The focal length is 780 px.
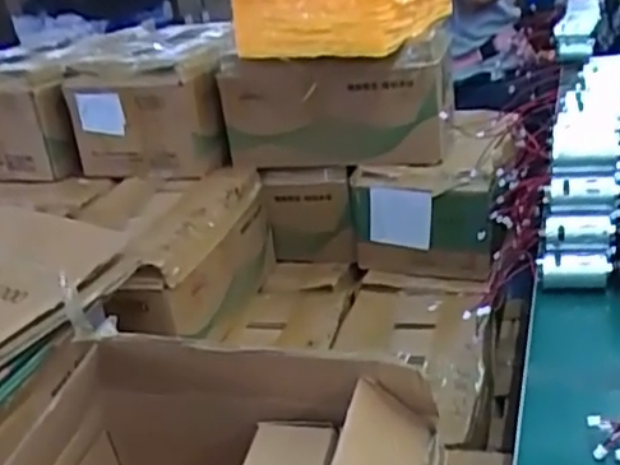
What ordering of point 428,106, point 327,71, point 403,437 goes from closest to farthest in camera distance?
point 403,437 < point 327,71 < point 428,106

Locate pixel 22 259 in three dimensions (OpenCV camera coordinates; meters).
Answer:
(-0.324, 0.031, 0.913)

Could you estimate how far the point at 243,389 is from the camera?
721mm

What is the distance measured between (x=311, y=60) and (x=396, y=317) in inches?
16.12

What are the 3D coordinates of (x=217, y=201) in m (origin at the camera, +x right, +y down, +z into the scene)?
(-0.141, -0.046, 1.225)

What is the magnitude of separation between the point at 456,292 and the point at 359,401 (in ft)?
2.092

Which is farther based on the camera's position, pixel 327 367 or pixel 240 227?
pixel 240 227

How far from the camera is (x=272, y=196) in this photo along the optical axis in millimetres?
1346

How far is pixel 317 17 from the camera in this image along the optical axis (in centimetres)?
110.9

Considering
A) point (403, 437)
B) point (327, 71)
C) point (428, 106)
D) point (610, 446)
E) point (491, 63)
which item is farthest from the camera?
point (491, 63)

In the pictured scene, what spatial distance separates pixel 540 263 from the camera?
0.716m

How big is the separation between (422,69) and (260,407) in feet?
2.173

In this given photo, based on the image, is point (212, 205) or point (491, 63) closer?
point (212, 205)

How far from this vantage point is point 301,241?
54.20 inches

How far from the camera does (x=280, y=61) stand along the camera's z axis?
3.954ft

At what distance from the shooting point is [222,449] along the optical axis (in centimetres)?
77.7

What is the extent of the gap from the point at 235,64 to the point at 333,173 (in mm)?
233

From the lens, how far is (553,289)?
722mm

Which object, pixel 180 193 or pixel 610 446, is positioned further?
pixel 180 193

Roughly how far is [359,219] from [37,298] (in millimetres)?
610

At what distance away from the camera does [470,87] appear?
1.995 m

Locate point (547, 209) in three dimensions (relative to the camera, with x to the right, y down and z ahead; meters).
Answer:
(0.225, -0.022, 0.731)

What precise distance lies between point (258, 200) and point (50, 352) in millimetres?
530
